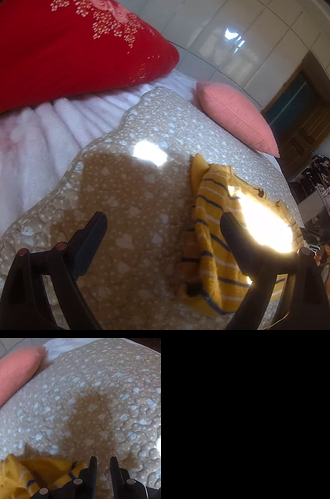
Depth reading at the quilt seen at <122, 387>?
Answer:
about 18.8 centimetres
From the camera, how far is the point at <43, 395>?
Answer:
about 26.7 centimetres
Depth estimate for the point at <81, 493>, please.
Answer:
about 6.8 centimetres
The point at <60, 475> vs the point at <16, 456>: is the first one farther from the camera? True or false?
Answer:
false
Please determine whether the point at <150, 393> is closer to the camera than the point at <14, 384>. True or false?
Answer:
true
